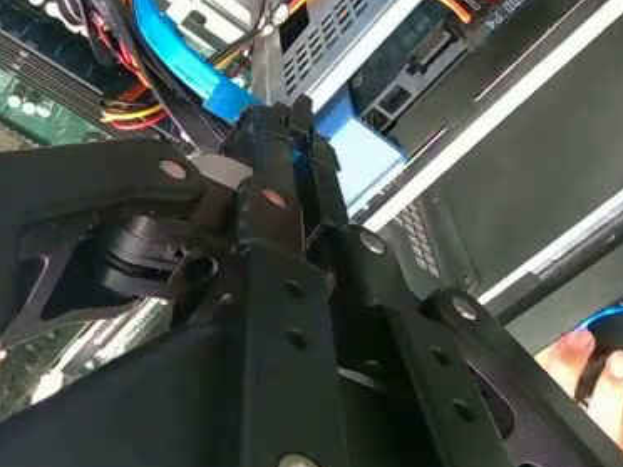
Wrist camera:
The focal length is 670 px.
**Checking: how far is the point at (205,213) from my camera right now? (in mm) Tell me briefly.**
Somewhere near 113 millimeters.

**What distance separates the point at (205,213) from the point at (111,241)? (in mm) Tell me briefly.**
Approximately 17 millimeters.

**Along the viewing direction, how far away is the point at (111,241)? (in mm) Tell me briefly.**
I'd estimate 103 millimeters.

